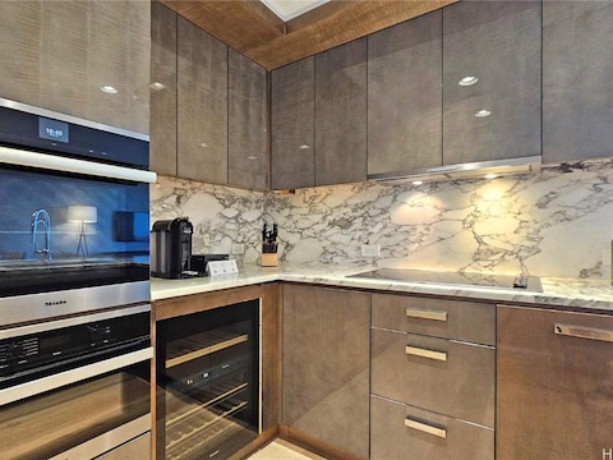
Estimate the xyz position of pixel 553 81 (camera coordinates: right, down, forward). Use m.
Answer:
(1.11, -0.67, 1.69)

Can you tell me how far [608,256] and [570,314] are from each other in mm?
741

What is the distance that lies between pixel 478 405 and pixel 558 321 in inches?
18.5

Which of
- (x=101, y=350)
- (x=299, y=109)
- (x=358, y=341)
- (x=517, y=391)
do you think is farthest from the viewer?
(x=299, y=109)

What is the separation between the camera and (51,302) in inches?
40.9

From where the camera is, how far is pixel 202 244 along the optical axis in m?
2.39

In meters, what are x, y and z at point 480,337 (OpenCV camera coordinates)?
(0.71, 0.45, 1.52)

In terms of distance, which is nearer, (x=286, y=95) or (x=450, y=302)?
(x=450, y=302)

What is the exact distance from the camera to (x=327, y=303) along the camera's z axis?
187cm

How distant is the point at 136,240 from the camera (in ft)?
4.22

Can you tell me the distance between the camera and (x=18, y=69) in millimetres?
980

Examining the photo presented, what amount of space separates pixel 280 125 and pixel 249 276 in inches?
45.0

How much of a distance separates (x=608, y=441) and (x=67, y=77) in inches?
86.5

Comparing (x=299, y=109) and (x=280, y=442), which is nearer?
(x=280, y=442)

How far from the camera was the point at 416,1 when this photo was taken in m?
1.88

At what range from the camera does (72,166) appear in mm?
1064

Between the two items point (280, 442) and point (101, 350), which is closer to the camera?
point (101, 350)

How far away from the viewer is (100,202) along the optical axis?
119cm

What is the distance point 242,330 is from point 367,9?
1819 mm

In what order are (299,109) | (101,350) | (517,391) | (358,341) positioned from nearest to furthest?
(101,350), (517,391), (358,341), (299,109)

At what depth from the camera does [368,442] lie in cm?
176

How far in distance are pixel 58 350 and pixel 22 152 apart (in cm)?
60

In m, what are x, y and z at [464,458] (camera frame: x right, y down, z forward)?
(0.66, 0.96, 1.55)
